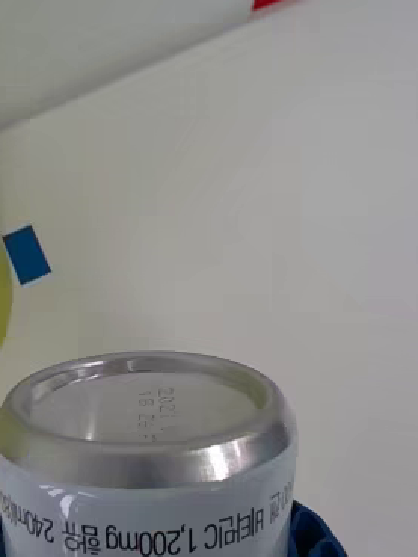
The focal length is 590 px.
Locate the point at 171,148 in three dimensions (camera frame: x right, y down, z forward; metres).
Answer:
(-0.023, -0.077, 0.356)

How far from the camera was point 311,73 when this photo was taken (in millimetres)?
381

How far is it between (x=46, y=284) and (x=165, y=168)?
0.098m

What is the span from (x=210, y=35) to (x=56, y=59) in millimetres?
107

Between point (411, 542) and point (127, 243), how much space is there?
197 millimetres

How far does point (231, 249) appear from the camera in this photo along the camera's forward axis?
0.319 meters

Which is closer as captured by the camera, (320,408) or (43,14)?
(320,408)

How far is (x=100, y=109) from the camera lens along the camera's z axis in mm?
374

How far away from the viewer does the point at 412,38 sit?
1.285 feet

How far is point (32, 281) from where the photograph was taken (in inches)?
12.36

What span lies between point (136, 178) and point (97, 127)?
0.161ft

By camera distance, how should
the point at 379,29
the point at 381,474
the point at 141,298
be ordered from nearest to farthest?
the point at 381,474, the point at 141,298, the point at 379,29

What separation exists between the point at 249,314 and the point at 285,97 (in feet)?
0.489

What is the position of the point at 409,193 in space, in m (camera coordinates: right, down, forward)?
(0.107, -0.045, 0.332)

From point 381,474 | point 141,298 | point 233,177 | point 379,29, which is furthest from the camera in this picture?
point 379,29

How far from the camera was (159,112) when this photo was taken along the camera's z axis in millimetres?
371

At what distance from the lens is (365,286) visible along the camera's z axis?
30.5 cm

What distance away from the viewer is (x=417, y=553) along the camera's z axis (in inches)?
9.57

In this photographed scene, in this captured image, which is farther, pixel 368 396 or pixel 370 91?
pixel 370 91

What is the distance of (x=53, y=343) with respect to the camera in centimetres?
29.5

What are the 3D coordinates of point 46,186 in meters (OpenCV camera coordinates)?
(-0.096, -0.054, 0.346)

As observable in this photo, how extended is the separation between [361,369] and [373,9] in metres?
0.252
